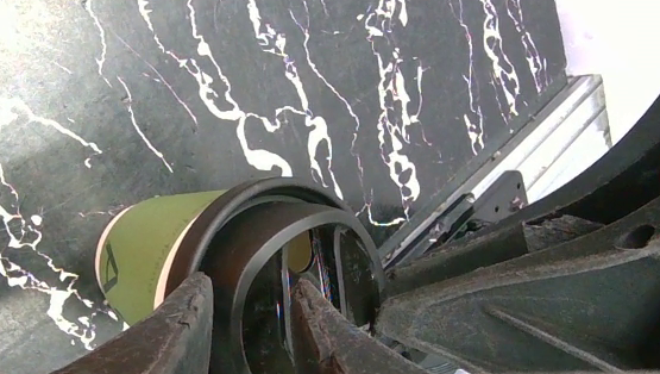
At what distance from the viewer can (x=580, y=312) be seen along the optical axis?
0.162 meters

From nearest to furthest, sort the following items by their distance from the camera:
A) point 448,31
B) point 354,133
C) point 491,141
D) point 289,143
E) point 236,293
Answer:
point 236,293 → point 289,143 → point 354,133 → point 448,31 → point 491,141

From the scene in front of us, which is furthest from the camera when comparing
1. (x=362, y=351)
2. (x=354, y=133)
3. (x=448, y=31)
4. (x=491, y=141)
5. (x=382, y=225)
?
(x=491, y=141)

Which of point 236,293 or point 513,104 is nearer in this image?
point 236,293

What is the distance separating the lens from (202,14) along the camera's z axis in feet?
0.894

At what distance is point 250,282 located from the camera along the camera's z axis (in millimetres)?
145

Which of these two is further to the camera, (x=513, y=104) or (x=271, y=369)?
(x=513, y=104)

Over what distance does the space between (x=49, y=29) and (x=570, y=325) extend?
0.767 ft

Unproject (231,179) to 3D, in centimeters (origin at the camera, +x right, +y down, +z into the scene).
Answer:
(-5.6, -0.4, 28.8)

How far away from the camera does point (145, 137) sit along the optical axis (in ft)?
0.825

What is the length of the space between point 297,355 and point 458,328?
0.241 feet

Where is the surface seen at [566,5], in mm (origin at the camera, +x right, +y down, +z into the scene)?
(231, -178, 558)

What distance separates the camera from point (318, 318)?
10.7cm

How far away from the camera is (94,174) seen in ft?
0.765

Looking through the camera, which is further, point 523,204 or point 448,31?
point 523,204

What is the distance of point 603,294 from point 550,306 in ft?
0.048

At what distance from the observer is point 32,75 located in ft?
0.700

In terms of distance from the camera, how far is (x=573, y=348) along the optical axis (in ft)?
0.534

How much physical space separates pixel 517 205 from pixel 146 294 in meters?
0.404

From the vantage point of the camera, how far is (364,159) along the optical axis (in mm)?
363

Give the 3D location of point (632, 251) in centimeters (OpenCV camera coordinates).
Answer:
(7.9, 1.8, 14.6)

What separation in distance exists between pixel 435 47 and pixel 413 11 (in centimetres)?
3.5

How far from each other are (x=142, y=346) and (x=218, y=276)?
0.059m
